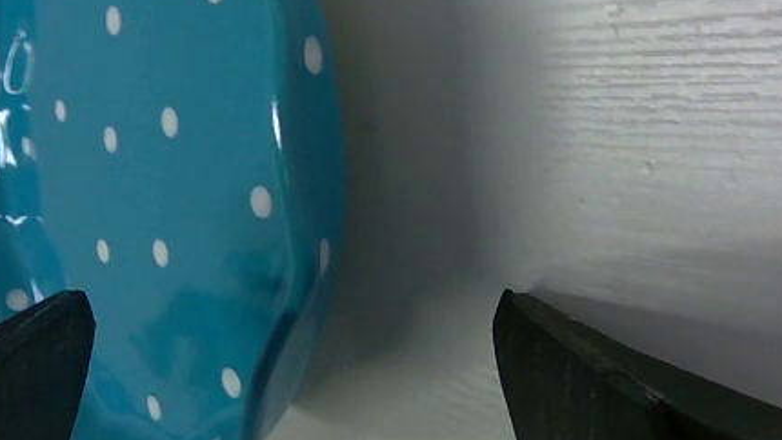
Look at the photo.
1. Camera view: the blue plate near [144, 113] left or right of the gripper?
Left.
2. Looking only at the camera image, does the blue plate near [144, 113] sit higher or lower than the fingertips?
Higher.
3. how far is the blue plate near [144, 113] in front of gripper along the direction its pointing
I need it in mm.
~63 mm.
